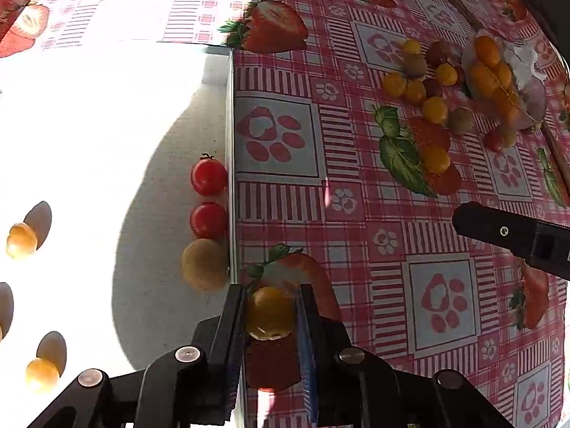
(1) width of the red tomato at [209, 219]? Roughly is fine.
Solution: approx. 2 cm
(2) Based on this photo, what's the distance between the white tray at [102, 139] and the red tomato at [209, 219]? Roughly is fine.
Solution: approx. 9 cm
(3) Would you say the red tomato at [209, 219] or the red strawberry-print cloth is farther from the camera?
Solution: the red strawberry-print cloth
